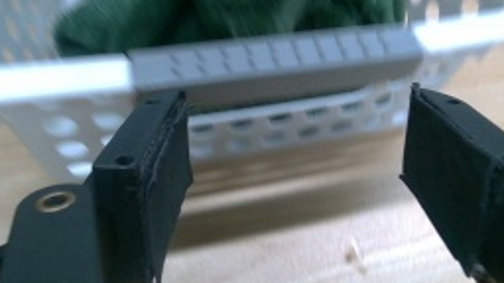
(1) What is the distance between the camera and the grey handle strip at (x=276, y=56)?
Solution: 11.4 cm
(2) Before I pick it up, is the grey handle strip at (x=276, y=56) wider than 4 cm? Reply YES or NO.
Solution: NO
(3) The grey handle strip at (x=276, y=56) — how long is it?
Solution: 8.0 cm
